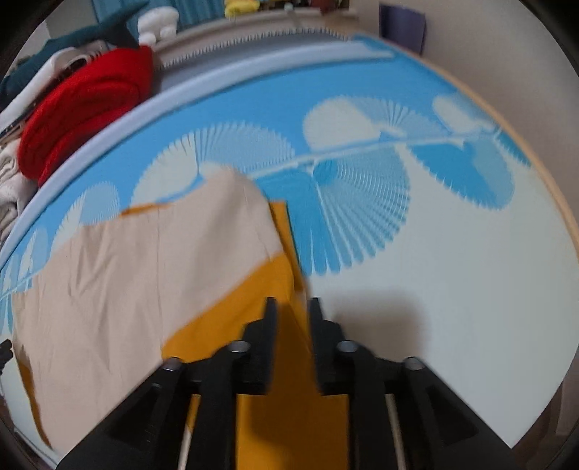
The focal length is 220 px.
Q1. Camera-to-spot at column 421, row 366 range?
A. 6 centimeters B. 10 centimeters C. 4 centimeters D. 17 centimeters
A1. A

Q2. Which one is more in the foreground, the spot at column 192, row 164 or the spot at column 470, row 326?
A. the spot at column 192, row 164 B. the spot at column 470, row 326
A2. B

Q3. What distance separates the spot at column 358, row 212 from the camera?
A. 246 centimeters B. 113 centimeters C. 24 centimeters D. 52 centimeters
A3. C

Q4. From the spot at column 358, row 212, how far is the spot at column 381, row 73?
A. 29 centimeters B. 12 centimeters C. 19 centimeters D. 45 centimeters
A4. D

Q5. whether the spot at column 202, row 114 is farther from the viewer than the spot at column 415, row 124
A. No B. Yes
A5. B

